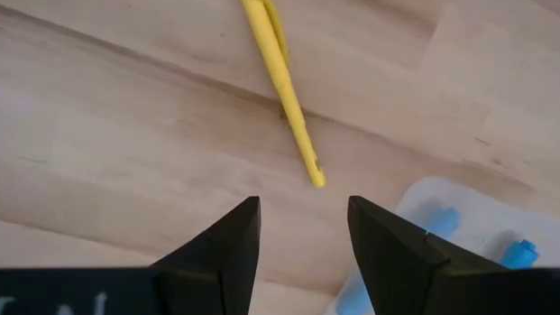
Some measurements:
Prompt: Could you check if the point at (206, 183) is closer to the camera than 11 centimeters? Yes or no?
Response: No.

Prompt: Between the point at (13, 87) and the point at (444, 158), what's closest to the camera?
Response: Of the point at (444, 158) and the point at (13, 87), the one nearer the lens is the point at (13, 87).

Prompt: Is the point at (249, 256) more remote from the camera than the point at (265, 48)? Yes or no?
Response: No.

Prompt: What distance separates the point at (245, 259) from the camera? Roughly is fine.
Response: The z-distance from the camera to the point at (245, 259) is 8 centimeters.

